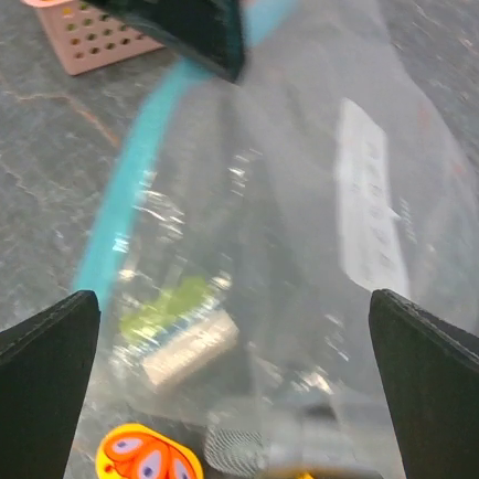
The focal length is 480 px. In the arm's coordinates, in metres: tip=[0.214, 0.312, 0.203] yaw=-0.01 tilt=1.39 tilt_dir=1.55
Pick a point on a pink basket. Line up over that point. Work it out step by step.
Pink basket: pixel (95, 41)
Spot straight below the gripper: (217, 409)
Offset right in the picture ≈ -0.119 m
Offset up in the picture ≈ 0.311 m
Picture right, in the arm's axes = (cos(yaw), sin(yaw)) = (cos(-0.01), sin(-0.01)) = (1.000, -0.010)
Picture up, in the arm's axes = (-sin(yaw), cos(yaw)) = (0.010, 1.000)
Move = offset right * picture right + offset up * picture up = -0.119 * (1.000, -0.010) + 0.311 * (0.010, 1.000) = (-0.116, 0.312) m
Target = tip + move = (0.214, 0.312) + (-0.116, 0.312) = (0.098, 0.624) m
Distance to move = sqrt((-0.116)^2 + 0.312^2) = 0.333 m
Lined up to begin with (within 0.02 m)? 0.333 >= 0.02, so no
